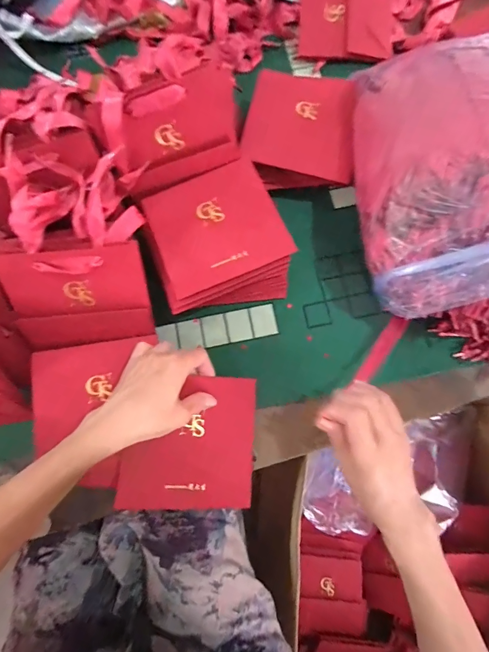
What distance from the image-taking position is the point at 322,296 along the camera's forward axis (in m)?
0.431

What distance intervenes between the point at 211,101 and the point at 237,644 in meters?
0.644

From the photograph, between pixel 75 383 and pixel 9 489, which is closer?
pixel 9 489

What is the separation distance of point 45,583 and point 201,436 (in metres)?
0.260

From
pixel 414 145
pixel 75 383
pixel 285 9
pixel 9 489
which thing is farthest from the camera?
pixel 285 9

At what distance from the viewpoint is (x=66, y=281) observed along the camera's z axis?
356 mm

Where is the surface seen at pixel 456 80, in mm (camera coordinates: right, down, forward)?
(201, -234, 326)

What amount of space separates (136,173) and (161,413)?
266mm

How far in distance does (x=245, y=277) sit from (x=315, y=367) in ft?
0.450

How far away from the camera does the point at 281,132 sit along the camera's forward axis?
429mm

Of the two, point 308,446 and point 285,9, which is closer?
point 308,446

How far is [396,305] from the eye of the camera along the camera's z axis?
1.250ft

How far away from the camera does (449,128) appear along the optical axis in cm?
31.5

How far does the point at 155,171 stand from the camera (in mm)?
396

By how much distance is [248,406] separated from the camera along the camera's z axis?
1.297ft

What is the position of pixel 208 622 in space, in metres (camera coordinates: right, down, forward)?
(-0.043, 0.353, 0.407)

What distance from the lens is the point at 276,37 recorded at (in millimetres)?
522

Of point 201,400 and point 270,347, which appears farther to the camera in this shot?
point 270,347

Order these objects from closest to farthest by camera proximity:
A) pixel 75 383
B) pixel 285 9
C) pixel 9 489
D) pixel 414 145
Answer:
pixel 9 489
pixel 414 145
pixel 75 383
pixel 285 9

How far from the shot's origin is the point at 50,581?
403 mm

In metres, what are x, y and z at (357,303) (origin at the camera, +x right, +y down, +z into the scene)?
(0.142, -0.028, 0.428)

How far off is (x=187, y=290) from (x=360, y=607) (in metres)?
0.753

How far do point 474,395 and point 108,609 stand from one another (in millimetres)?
523
